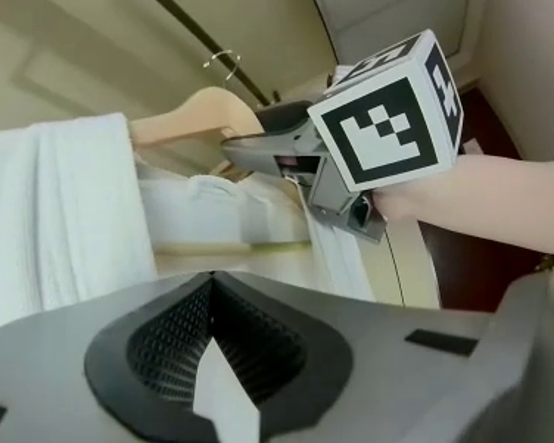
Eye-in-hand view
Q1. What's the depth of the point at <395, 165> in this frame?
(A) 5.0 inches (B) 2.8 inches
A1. A

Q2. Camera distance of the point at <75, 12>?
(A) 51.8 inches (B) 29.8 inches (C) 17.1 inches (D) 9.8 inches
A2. D

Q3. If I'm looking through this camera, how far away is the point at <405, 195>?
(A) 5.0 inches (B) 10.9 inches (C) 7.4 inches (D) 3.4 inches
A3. C

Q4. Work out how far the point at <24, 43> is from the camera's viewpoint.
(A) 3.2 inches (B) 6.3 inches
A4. B

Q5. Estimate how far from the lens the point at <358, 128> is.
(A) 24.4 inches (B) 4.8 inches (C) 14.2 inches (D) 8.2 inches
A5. B

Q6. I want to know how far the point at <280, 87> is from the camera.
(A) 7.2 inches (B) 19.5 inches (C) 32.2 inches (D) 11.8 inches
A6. C

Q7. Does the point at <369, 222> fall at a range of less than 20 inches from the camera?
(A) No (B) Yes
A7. B

